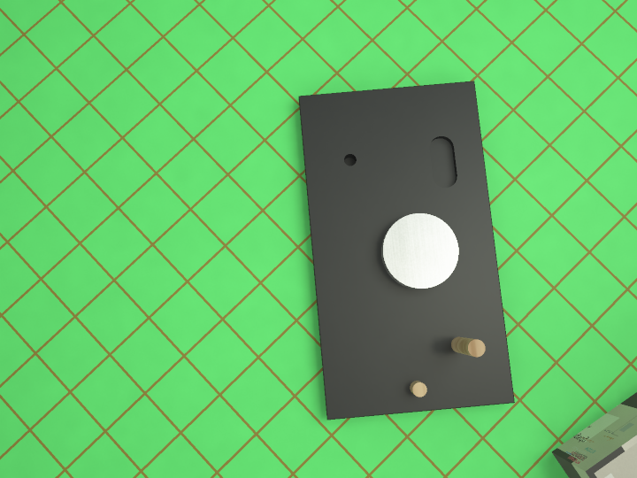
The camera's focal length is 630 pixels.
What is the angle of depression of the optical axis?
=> 83 degrees
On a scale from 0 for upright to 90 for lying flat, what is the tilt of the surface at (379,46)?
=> 90 degrees
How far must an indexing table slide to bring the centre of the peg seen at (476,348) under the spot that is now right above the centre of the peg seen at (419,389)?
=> 1.1 inches
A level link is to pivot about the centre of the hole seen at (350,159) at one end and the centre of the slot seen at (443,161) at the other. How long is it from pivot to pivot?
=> 1.8 inches
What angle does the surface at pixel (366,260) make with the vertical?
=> 90 degrees
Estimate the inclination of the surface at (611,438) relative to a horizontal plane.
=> 90 degrees
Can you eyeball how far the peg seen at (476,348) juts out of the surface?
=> 1.3 inches
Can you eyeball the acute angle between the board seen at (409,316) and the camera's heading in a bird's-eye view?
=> 5 degrees
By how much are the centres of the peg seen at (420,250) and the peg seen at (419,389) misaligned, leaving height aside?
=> 2.5 inches
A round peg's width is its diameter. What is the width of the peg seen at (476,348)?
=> 0.3 inches
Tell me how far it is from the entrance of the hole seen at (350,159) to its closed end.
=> 0.3 inches
